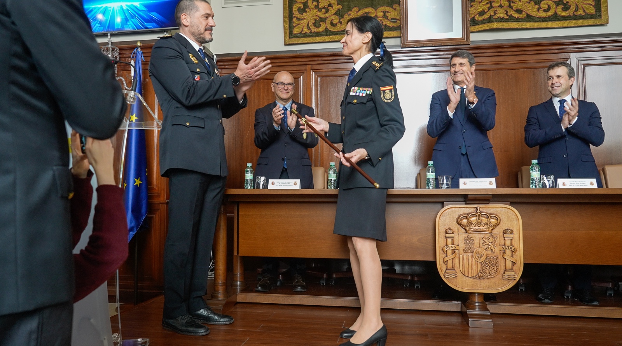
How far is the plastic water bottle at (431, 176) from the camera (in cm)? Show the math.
Endpoints: (430, 160), (430, 188)
Physical size ~ 18.3 cm
Size in pixels = 188 - 160 = 28 px
Focal length ~ 430 px
Depth = focal length * physical size / size in pixels = 430 * 18.3 / 28 = 281.0 cm
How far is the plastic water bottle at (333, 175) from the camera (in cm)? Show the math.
Endpoints: (333, 162), (332, 189)
Physical size ~ 20.1 cm
Size in pixels = sqrt((333 - 332)**2 + (189 - 162)**2) = 27 px
Depth = focal length * physical size / size in pixels = 430 * 20.1 / 27 = 320.1 cm
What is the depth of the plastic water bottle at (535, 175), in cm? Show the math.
Endpoints: (535, 159), (535, 188)
Physical size ~ 18.3 cm
Size in pixels = 188 - 159 = 29 px
Depth = focal length * physical size / size in pixels = 430 * 18.3 / 29 = 271.3 cm
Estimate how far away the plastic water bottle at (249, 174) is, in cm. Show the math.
Endpoints: (248, 163), (248, 188)
Physical size ~ 19.1 cm
Size in pixels = 188 - 163 = 25 px
Depth = focal length * physical size / size in pixels = 430 * 19.1 / 25 = 328.5 cm
